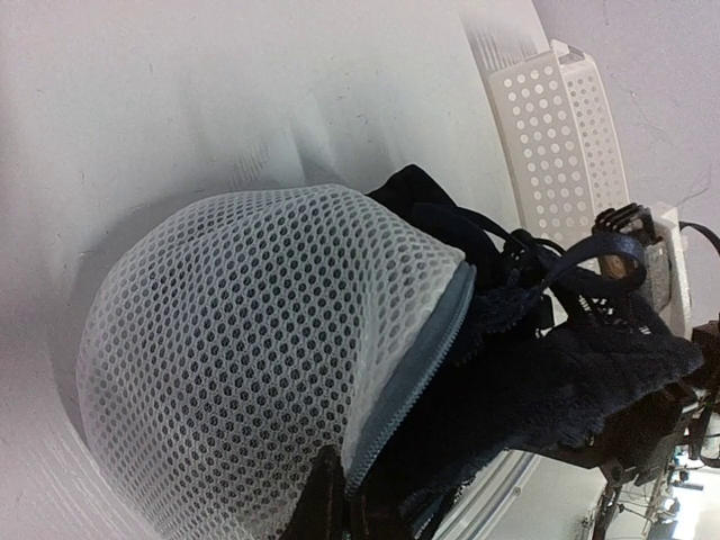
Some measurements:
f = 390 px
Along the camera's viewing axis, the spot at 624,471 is 14.7 cm out.
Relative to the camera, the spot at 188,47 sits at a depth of 16.9 cm.
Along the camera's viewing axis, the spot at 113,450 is 12.3 cm out.
